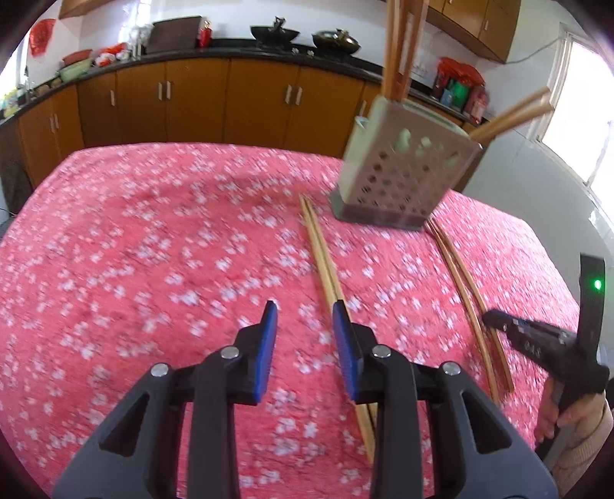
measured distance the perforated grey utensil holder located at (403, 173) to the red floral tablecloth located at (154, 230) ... 25.3 centimeters
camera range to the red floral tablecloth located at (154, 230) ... 19.0 centimeters
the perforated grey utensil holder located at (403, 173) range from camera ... 21.8 centimeters
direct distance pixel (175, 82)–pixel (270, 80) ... 55.1 centimeters
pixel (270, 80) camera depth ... 102.6 centimeters
